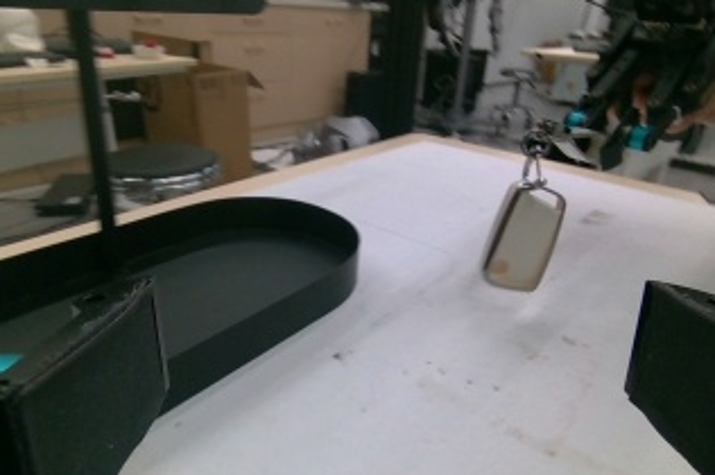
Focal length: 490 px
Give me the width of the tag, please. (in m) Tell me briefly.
0.038 m

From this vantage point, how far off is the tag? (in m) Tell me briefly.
Roughly 0.318 m from the viewpoint.

